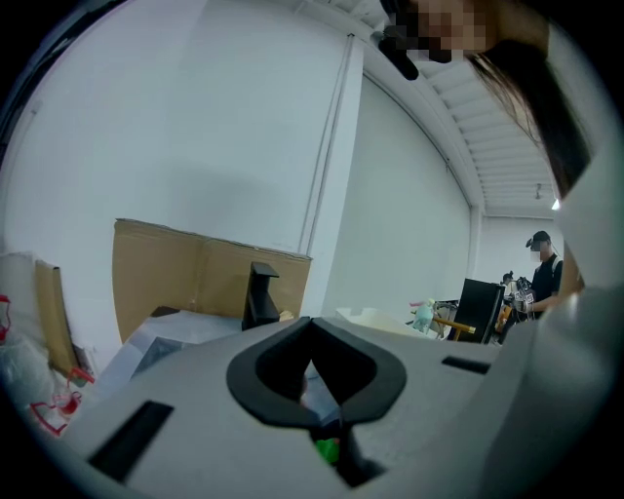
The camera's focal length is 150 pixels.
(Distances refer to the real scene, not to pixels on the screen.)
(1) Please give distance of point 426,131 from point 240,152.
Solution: Approx. 211.9 cm
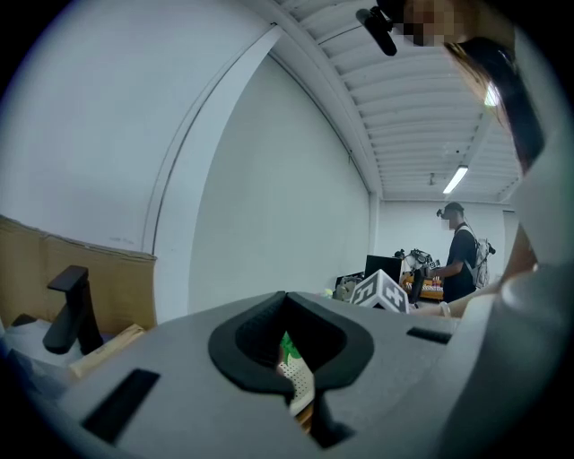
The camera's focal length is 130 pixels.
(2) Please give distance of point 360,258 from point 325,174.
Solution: Approx. 234.4 cm
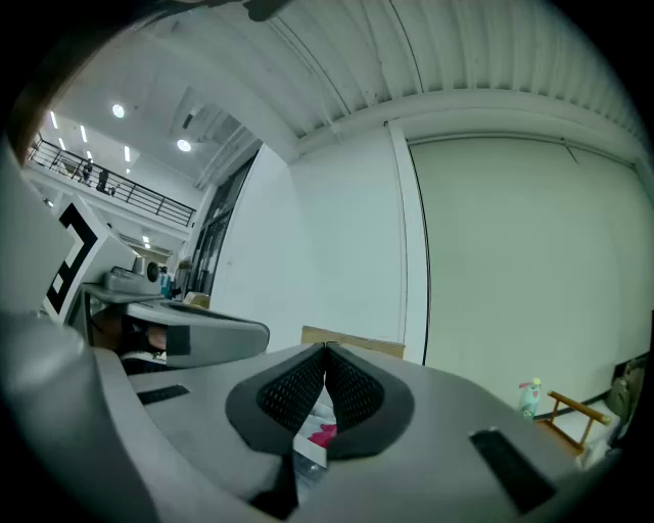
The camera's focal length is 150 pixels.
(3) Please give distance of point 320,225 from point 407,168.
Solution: Approx. 73.8 cm
